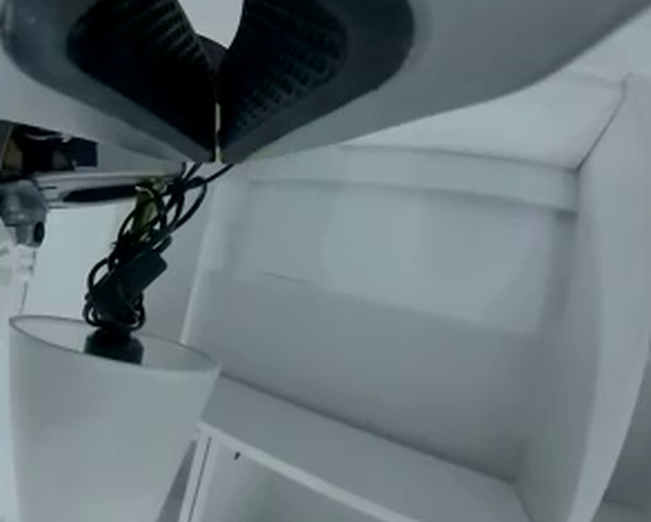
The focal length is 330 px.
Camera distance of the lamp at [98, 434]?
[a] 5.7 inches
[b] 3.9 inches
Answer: a
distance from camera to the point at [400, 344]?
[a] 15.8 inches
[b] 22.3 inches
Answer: b
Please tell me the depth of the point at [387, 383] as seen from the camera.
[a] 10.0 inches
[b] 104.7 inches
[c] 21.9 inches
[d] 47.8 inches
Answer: c
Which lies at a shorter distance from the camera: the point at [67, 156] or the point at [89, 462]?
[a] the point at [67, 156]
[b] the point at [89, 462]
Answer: b
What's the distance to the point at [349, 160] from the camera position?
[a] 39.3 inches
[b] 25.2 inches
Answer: b
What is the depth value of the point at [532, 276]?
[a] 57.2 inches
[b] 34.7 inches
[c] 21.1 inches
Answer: c
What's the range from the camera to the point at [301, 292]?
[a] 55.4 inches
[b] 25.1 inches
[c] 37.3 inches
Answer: b
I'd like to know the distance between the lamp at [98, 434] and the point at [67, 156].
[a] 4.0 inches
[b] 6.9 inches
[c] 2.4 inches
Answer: b
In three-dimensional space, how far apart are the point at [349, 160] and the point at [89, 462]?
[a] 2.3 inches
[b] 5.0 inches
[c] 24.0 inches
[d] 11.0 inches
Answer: c
